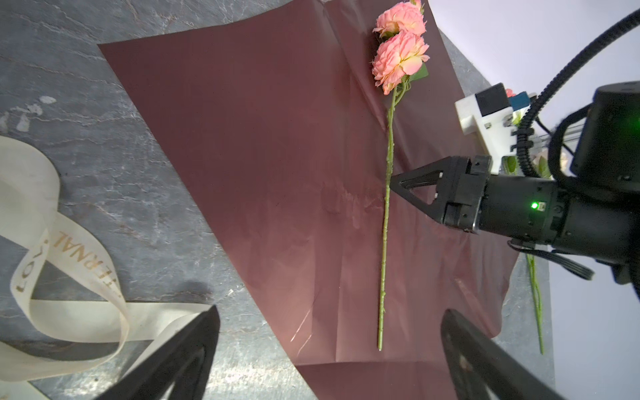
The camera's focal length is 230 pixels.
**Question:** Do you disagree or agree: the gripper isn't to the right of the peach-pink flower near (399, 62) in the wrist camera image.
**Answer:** agree

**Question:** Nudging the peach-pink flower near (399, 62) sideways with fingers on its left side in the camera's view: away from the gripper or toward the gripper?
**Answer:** away from the gripper

